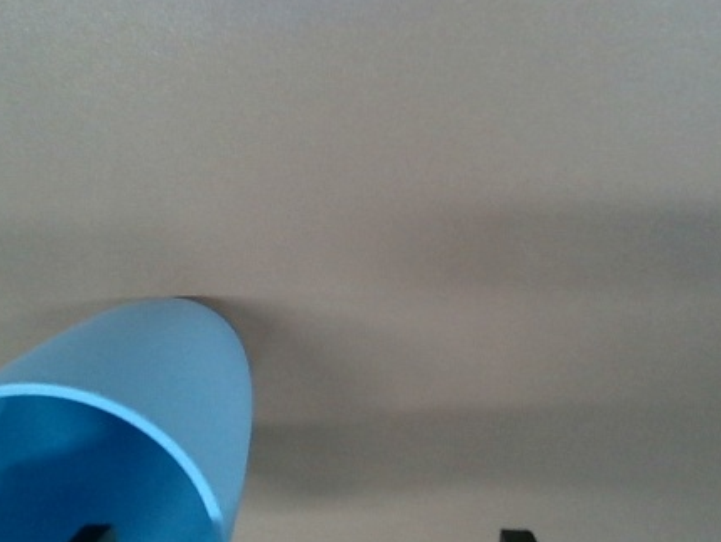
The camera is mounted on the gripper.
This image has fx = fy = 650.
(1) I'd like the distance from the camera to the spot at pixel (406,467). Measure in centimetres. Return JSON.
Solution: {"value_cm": 25.6}
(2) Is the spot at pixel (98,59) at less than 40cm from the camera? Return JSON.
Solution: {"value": true}
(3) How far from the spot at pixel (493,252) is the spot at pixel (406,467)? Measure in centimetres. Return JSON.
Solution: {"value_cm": 9.3}
